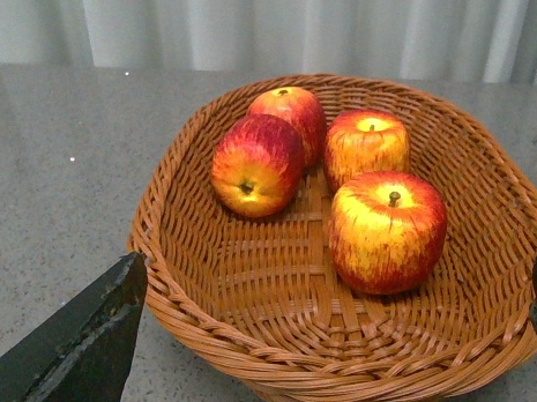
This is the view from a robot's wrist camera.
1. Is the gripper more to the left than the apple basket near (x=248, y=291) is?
no
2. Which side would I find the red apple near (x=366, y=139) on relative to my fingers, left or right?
right
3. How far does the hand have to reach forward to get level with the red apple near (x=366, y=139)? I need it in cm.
21.8
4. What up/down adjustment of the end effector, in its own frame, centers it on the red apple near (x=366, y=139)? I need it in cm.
down: 8.2
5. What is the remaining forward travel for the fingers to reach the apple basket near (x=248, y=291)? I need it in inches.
4.9
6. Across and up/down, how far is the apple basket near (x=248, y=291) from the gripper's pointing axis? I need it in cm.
left: 3.4, down: 13.7
